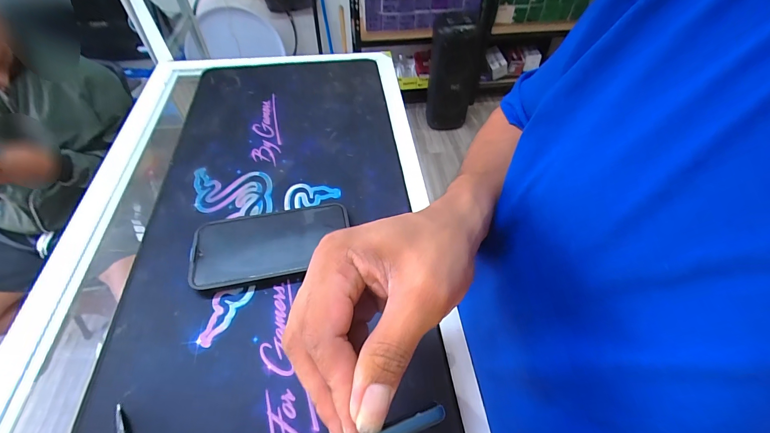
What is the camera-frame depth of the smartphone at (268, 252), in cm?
34.8
